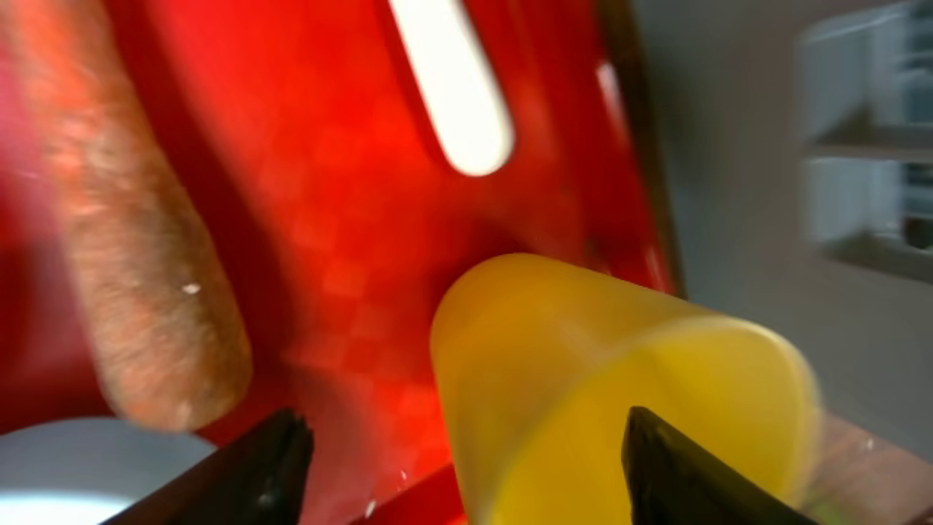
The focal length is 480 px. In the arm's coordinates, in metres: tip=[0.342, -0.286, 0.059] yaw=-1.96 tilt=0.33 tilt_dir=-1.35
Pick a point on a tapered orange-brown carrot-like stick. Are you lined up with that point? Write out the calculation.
Tapered orange-brown carrot-like stick: at (166, 334)
Going straight down, the gripper lands at: (462, 431)
Offset right in the image ≈ -0.063 m
Offset up in the image ≈ 0.010 m
Image right, in the arm's axes = (cos(yaw), sin(yaw)) = (cos(-1.96), sin(-1.96)) = (-0.379, -0.925)
Image up, in the arm's axes = (-sin(yaw), cos(yaw)) = (0.925, -0.379)
Move = offset right × image right + offset up × image up = -0.063 × (-0.379, -0.925) + 0.010 × (0.925, -0.379) = (0.033, 0.054) m
Target = tip + move = (0.342, -0.286) + (0.033, 0.054) = (0.375, -0.232) m
Length of the move = √(0.033² + 0.054²) = 0.063 m
Lined up (within 0.02 m)? 0.063 ≥ 0.02, so no
